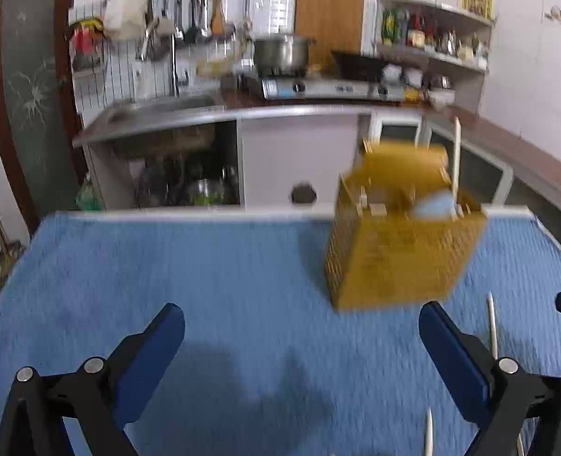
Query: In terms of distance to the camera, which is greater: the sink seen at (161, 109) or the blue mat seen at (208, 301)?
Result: The sink
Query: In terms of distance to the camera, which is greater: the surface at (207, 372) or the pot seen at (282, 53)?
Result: The pot seen at (282, 53)
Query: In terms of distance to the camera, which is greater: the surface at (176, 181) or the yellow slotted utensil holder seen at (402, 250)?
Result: The surface at (176, 181)
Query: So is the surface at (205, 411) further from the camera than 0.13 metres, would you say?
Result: Yes
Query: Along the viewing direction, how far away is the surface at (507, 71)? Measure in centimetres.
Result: 106.5 centimetres
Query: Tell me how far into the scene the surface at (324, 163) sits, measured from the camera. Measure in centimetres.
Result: 126.4 centimetres
